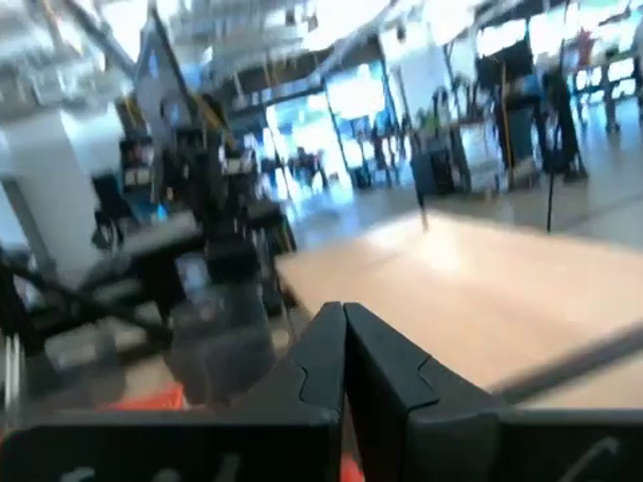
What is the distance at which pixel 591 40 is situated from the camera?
400.0 cm

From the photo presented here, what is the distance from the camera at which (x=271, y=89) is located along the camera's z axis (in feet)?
15.437

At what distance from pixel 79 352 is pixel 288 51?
454.2cm

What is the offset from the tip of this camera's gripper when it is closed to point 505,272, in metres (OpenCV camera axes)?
(0.118, 0.002, 0.190)

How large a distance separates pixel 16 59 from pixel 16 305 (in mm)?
4539

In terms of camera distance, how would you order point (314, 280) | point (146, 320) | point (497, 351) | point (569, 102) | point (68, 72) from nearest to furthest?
point (497, 351) < point (314, 280) < point (146, 320) < point (569, 102) < point (68, 72)

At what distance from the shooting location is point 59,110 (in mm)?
4181

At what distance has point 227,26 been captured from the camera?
4.499 meters

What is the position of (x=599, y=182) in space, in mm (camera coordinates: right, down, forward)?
(2174, -455, 3462)

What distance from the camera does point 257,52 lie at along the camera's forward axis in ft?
15.138

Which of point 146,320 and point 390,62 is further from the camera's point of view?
point 390,62

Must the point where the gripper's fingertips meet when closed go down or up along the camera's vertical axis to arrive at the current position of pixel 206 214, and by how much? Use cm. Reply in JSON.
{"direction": "up", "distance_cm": 5.8}

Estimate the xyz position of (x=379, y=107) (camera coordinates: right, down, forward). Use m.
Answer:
(0.621, -1.427, 4.699)

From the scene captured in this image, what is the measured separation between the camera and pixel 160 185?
1.812ft

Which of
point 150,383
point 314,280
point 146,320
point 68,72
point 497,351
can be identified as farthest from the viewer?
point 68,72

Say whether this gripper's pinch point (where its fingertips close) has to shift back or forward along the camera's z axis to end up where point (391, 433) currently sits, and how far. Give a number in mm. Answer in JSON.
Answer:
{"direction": "back", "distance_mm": 40}

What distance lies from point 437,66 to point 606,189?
6.833 ft

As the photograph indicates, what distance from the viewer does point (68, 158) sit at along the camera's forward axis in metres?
4.260

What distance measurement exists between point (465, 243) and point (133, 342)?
2.028 feet

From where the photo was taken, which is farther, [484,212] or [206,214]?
[484,212]

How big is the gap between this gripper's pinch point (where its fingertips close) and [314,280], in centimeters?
29.2

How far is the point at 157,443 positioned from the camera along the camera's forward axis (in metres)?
0.034

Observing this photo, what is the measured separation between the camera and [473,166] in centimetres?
412.8

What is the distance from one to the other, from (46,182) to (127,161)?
14.649 feet

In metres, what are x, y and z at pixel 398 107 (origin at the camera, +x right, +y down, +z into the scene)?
(0.809, -1.405, 4.630)

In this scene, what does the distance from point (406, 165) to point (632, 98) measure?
212.0 cm
